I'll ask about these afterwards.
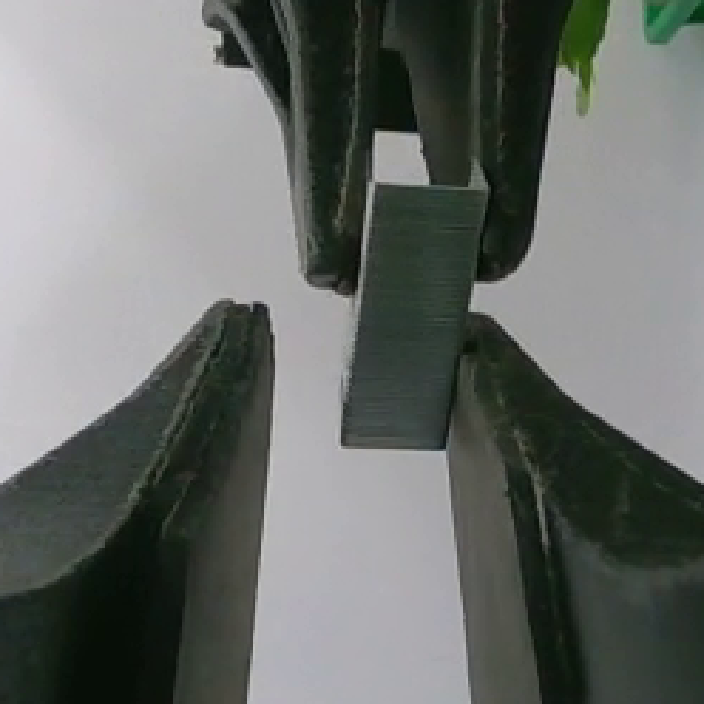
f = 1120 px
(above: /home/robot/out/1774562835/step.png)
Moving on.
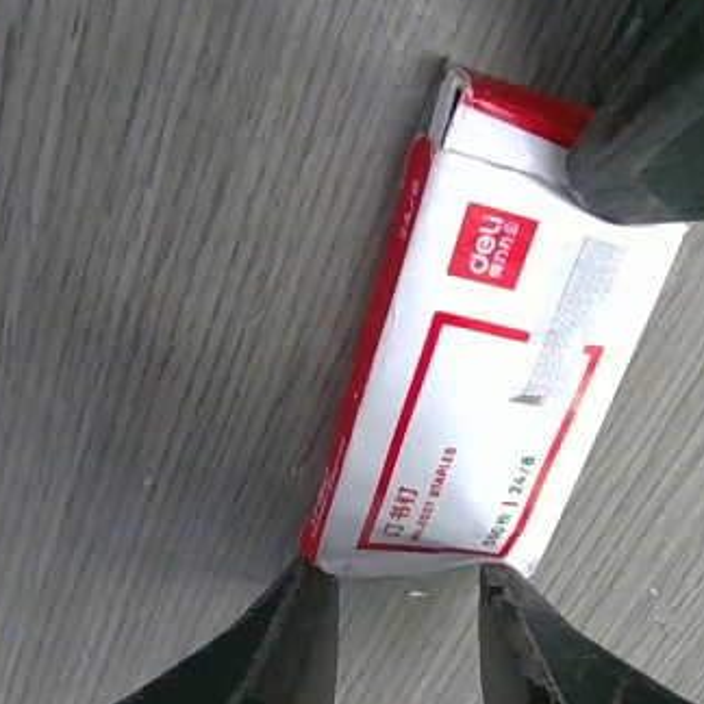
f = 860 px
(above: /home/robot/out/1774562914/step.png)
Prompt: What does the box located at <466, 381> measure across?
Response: 1.6 in

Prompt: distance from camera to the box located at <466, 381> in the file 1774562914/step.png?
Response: 4.9 in

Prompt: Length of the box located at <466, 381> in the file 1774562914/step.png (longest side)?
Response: 3.0 in

